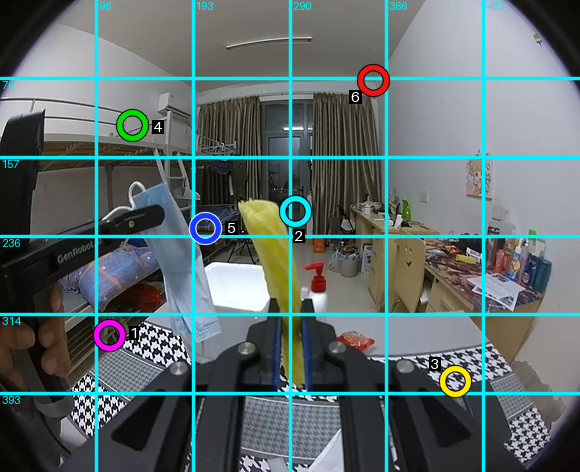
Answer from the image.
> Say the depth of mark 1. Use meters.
1.16
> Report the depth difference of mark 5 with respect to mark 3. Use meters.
2.72
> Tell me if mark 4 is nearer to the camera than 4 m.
yes
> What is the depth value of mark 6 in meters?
2.99
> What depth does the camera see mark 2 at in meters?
4.01
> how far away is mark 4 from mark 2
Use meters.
3.09
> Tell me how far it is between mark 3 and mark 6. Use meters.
4.41
